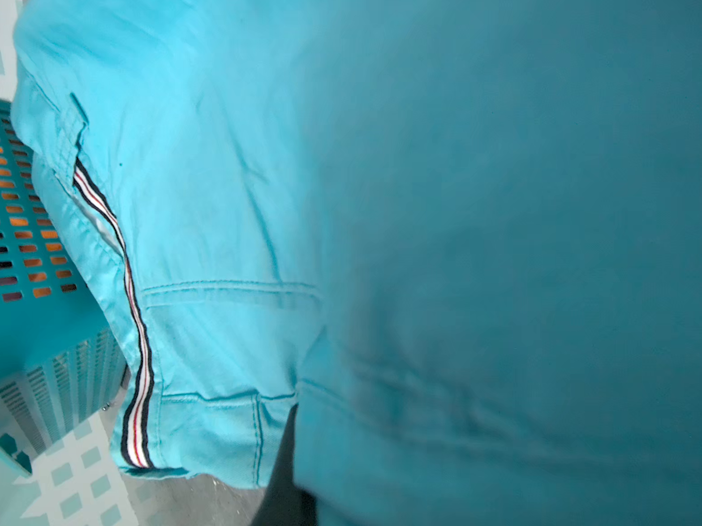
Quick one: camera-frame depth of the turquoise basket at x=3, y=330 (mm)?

About 154 millimetres.

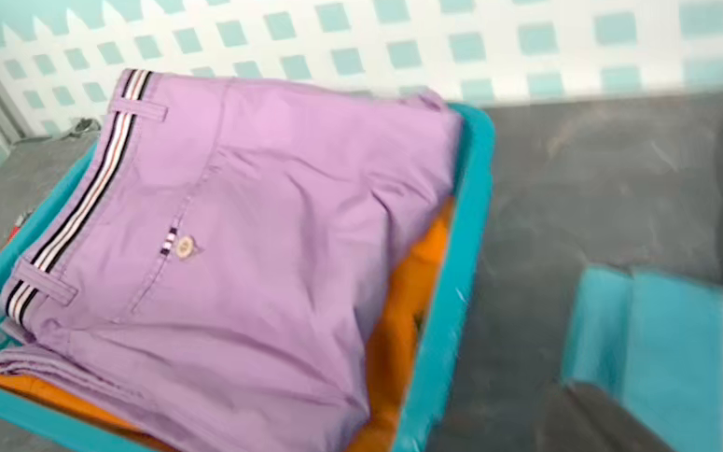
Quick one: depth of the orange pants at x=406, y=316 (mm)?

About 384 millimetres.

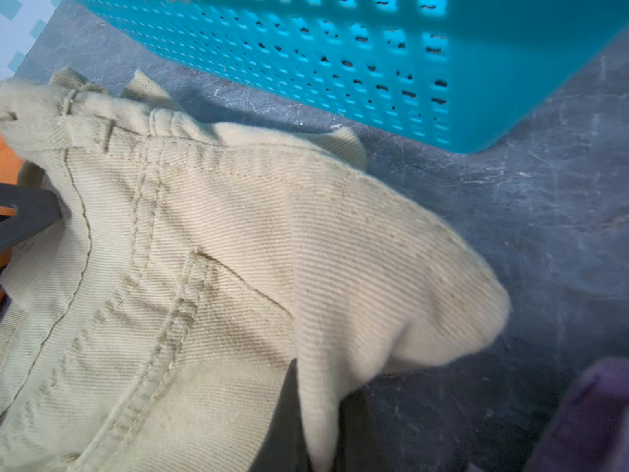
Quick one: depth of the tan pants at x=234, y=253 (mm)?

About 118 millimetres.

